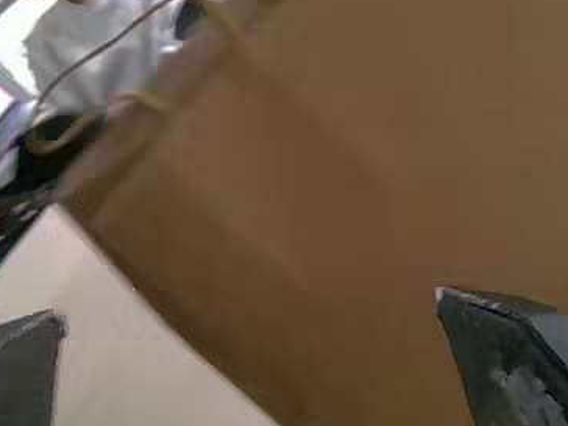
1. Which sits in front relative to the camera, the spot at pixel (145, 141) or the spot at pixel (33, 359)?
the spot at pixel (33, 359)
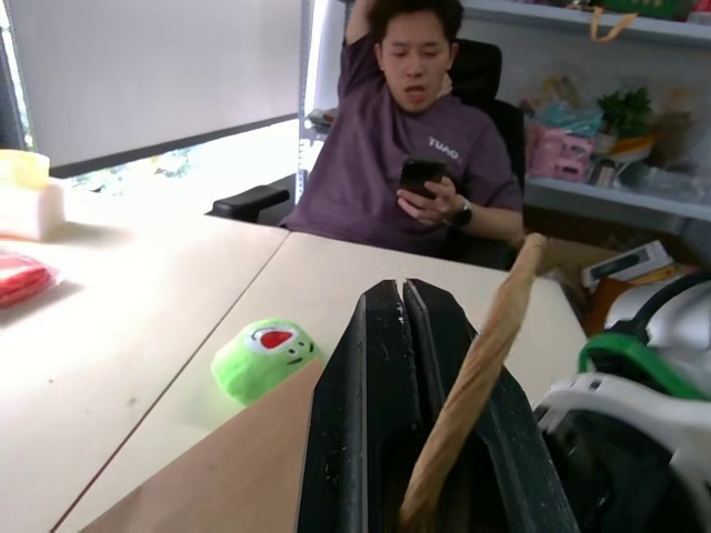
2. Which sits in front relative to the camera, the spot at pixel (654, 425) or the spot at pixel (8, 97)?
the spot at pixel (654, 425)
